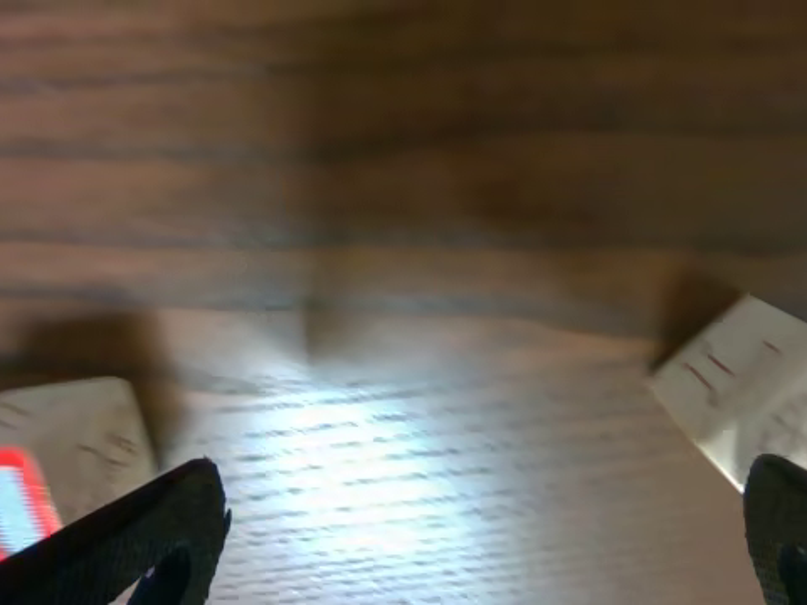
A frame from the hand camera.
Where would the pale block at x=782, y=412 land, bottom or top, once the image is given a quarter-turn clockwise? Return JSON.
Answer:
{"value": "bottom"}
Dragging a cursor across the photo from the left edge to the right edge, which would it pass first, the red-lettered block at x=19, y=479 or the pale block at x=782, y=412? Return JSON.
Answer:
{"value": "the red-lettered block"}
